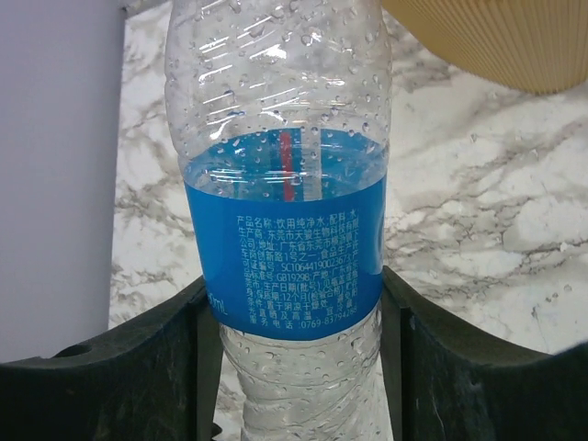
From this vantage point, how far off is pixel (72, 76), in inches? Answer in JSON. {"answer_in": 29.7}
depth from camera for pixel (223, 305)
I need it in inches. Answer in JSON. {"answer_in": 4.3}
how far is it pixel (420, 307) to pixel (72, 76)
I need it in inches. Answer in JSON. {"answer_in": 33.1}
Can you tell me whether pixel (560, 50) or pixel (437, 39) is closer to the camera? Answer in JSON. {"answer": "pixel (560, 50)"}
Compute the norm of the vector from pixel (223, 305) to pixel (560, 50). I need it in inches. Answer in JSON. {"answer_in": 12.8}
Depth reading at pixel (470, 34), in inches? Answer in JSON. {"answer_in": 12.1}
